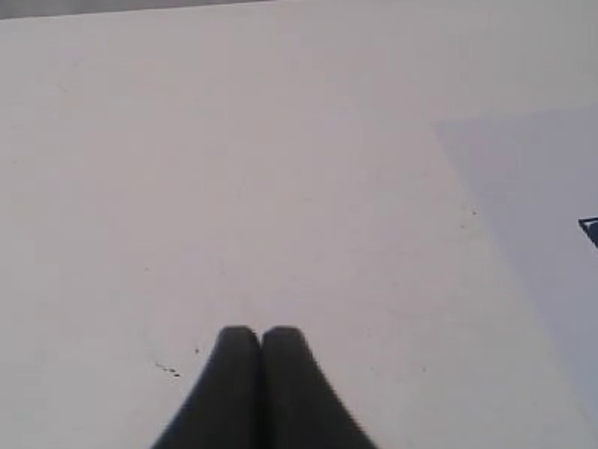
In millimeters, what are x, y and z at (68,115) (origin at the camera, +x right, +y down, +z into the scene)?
(-166, -78, 524)

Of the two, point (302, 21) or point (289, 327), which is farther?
point (302, 21)

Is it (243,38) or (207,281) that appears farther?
(243,38)

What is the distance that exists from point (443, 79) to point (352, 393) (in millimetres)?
301

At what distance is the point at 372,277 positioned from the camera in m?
0.378

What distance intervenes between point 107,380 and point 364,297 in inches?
4.99

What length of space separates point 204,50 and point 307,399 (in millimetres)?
551

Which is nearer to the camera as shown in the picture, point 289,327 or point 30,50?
point 289,327

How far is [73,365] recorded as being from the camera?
13.22 inches

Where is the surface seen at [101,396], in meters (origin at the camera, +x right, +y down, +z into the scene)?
(-0.085, 0.074, 0.321)

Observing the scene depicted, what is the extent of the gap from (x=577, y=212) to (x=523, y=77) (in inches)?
6.36

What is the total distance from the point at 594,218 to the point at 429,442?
17.9 cm

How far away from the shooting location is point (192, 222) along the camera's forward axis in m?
0.417

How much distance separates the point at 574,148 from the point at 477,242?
0.114 m

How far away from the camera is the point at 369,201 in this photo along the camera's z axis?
428 millimetres

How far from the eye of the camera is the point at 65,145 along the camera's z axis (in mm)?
490

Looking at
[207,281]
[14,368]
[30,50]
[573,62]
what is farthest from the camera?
[30,50]

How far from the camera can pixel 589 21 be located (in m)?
0.628

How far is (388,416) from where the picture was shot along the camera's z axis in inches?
12.24

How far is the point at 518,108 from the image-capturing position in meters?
0.507

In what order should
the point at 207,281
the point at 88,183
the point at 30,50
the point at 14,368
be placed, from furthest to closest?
the point at 30,50, the point at 88,183, the point at 207,281, the point at 14,368

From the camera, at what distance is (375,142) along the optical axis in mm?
480

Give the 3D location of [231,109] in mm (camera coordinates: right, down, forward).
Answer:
(-48, -82, 524)
